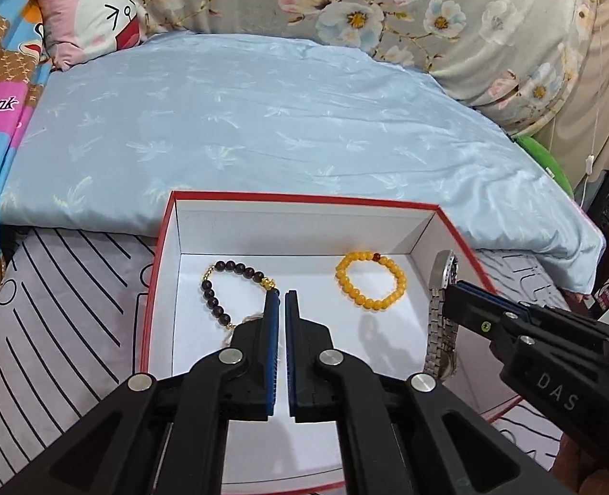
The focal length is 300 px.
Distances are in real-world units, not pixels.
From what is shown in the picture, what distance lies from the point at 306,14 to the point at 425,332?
931 mm

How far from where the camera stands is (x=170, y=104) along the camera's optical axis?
1.102 feet

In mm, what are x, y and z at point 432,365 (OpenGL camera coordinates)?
(80, -74, -161)

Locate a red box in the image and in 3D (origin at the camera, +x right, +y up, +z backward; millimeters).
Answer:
(305, 198), at (1, 36, -217)

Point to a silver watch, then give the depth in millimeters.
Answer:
(442,318), 153 millimeters

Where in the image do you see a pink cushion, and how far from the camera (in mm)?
(89, 11), 364 mm

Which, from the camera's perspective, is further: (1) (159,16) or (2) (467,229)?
(1) (159,16)

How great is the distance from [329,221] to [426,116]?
0.53 meters

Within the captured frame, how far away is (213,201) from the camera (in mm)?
198

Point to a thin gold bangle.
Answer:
(240,322)

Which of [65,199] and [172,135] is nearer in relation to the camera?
[65,199]

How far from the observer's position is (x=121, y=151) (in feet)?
0.80

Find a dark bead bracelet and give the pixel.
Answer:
(209,292)

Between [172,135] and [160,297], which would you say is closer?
[160,297]

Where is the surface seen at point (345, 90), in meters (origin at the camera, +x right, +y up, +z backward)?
(0.092, 0.332, -0.565)

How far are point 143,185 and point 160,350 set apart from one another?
0.15 meters

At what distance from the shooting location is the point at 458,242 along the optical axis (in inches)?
9.05

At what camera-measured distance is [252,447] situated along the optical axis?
0.476 ft

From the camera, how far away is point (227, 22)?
2.267 feet

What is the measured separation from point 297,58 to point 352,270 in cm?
69.2

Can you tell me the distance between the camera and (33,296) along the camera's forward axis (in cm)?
15.5

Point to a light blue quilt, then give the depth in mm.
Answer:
(281, 117), 376 mm

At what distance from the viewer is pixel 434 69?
0.88 m
